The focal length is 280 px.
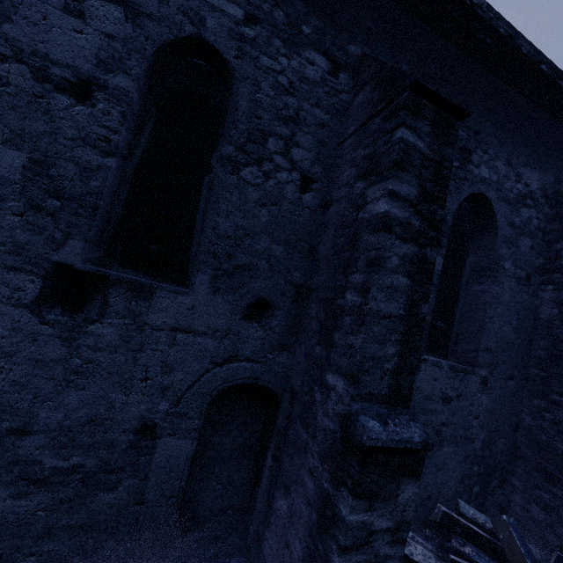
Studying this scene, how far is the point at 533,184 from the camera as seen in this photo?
4.78m

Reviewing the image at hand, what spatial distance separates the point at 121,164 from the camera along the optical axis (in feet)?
9.82

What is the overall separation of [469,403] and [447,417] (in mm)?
477

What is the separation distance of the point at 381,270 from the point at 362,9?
12.0 feet

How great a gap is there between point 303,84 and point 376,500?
4.16 metres

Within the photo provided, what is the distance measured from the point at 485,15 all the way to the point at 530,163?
2442 mm

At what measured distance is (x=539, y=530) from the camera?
414 cm

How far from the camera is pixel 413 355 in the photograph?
2410 millimetres

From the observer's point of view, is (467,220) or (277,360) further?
(467,220)

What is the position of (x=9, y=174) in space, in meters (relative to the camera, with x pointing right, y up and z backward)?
(-2.38, 0.93, -2.46)

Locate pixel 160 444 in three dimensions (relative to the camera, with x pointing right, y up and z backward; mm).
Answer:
(-1250, -1687, -2910)

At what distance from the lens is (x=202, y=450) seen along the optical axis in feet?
10.0

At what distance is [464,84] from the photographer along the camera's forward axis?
4.21 meters

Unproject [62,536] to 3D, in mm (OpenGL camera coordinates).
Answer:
(-2059, -2389, -2641)

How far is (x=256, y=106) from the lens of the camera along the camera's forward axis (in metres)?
3.18

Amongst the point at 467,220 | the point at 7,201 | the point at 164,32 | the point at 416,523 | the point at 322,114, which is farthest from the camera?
the point at 467,220

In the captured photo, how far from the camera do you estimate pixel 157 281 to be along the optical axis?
3.18 m

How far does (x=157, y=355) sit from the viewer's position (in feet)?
9.46

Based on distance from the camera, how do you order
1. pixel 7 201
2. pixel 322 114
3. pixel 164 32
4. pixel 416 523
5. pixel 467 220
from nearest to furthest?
pixel 7 201 < pixel 164 32 < pixel 322 114 < pixel 416 523 < pixel 467 220

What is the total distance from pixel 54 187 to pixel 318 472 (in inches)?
135

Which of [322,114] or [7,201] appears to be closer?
[7,201]

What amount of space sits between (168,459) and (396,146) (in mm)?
3750

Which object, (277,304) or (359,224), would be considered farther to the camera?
(277,304)
